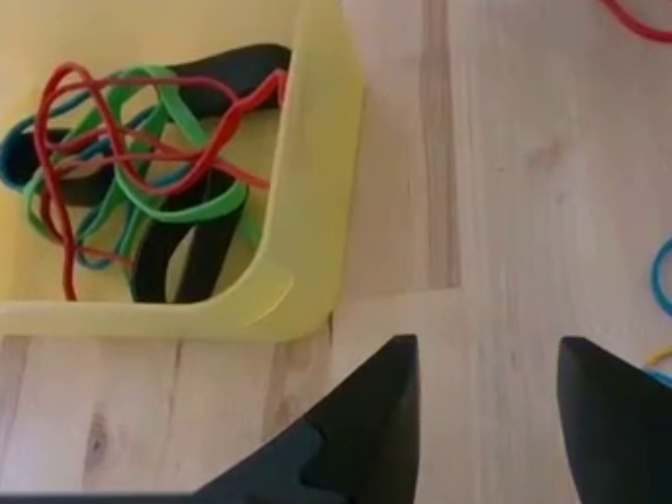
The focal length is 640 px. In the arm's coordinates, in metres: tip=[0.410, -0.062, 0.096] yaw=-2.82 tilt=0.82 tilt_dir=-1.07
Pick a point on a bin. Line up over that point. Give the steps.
Bin: pixel (300, 228)
Where the gripper would land: (522, 442)
Error right in the picture ≈ -0.052 m
Error up in the picture ≈ 0.050 m
Picture right, in the arm's axes = (cos(yaw), sin(yaw)) = (cos(-2.82), sin(-2.82)) = (-0.949, -0.316)
Picture up, in the arm's axes = (-sin(yaw), cos(yaw)) = (0.316, -0.949)
Move = error right · picture right + error up · picture up = -0.052 · (-0.949, -0.316) + 0.050 · (0.316, -0.949) = (0.065, -0.031) m
Target = tip + move = (0.410, -0.062) + (0.065, -0.031) = (0.475, -0.093) m
Length of the move = √(0.065² + (-0.031)²) = 0.072 m
Lined up before moving (within 0.02 m)? 0.072 ≥ 0.02, so no
